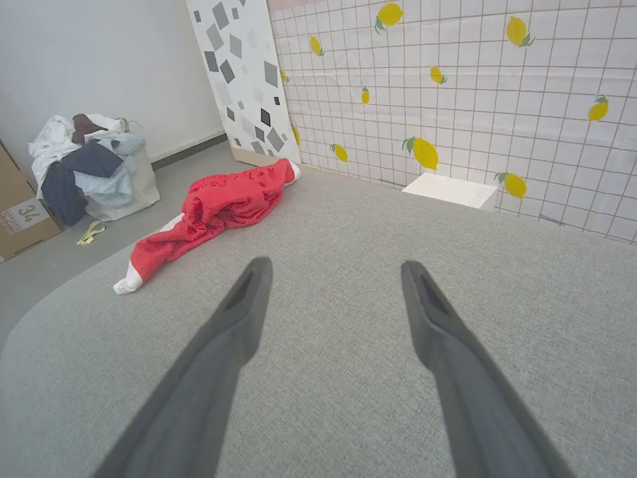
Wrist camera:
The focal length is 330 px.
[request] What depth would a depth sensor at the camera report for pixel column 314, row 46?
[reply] 103.7 cm
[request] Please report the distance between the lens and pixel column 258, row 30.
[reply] 116.1 cm
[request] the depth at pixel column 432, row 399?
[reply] 21.9 cm
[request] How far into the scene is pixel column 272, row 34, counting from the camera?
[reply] 112.8 cm
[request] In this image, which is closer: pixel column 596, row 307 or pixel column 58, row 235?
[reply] pixel column 596, row 307
